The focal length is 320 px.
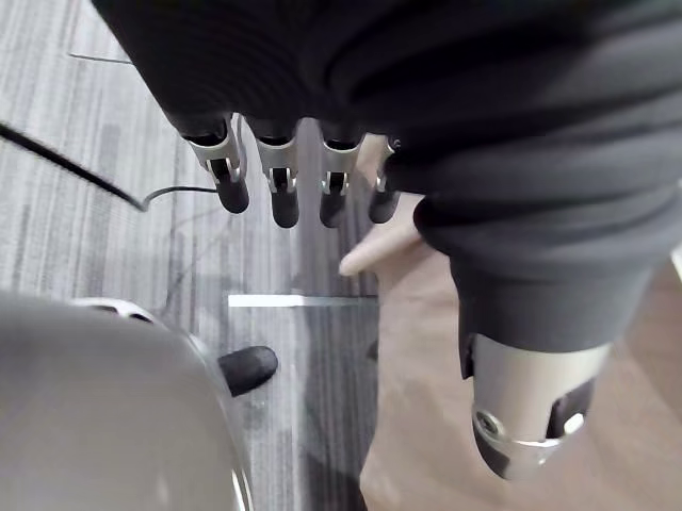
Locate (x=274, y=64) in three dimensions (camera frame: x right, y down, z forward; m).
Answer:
(-0.015, -0.040, 0.065)

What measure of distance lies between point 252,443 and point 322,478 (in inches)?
5.30

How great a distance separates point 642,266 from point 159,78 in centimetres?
10.9

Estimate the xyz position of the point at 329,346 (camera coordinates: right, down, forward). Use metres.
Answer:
(-0.038, 0.154, 0.611)

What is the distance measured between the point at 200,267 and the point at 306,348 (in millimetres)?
244

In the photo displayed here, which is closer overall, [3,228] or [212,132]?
[212,132]

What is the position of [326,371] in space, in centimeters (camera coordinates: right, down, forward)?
(-4.3, 19.6, 59.8)

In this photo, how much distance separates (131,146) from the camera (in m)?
0.59

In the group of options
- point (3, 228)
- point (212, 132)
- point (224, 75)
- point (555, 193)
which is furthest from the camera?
point (3, 228)

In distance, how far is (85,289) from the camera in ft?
1.74

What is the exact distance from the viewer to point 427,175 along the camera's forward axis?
0.06 metres

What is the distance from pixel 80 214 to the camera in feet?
1.79

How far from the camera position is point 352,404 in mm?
596

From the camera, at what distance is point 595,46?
0.04 metres

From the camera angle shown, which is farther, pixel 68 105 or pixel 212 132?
pixel 68 105

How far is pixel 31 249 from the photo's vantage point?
0.51m

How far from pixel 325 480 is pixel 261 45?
0.64 m

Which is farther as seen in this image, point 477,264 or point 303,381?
point 303,381

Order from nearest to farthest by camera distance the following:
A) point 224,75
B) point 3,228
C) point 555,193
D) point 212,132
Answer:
point 555,193 < point 224,75 < point 212,132 < point 3,228

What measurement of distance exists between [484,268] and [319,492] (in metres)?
0.62

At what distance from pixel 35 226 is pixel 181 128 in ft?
2.00

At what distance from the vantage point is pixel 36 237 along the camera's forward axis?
0.52 m

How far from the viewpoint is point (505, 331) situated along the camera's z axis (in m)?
0.07
